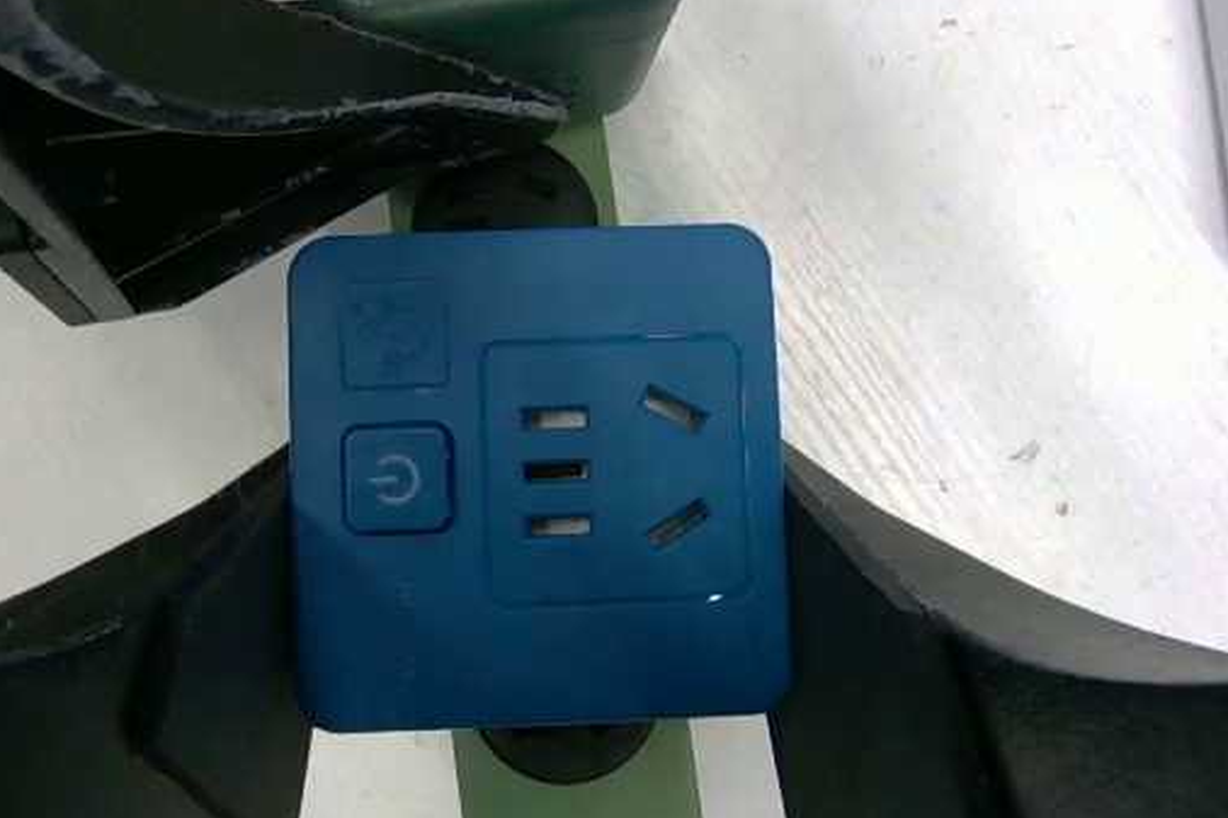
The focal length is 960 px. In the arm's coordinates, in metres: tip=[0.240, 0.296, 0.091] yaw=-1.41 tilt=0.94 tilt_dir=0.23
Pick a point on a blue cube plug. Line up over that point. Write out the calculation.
Blue cube plug: at (535, 442)
Where the gripper would land: (542, 452)
Error right in the picture: about 0.003 m
Error up in the picture: about 0.004 m
Picture right, in the arm's axes = (cos(yaw), sin(yaw)) = (cos(-1.41), sin(-1.41)) = (0.160, -0.987)
Picture up, in the arm's axes = (-sin(yaw), cos(yaw)) = (0.987, 0.160)
Move = error right * picture right + error up * picture up = 0.003 * (0.160, -0.987) + 0.004 * (0.987, 0.160) = (0.004, -0.002) m
Target = tip + move = (0.240, 0.296) + (0.004, -0.002) = (0.244, 0.294) m
Distance to move = sqrt(0.004^2 + (-0.002)^2) = 0.004 m
Lined up before moving (within 0.02 m)? 0.004 < 0.02, so yes
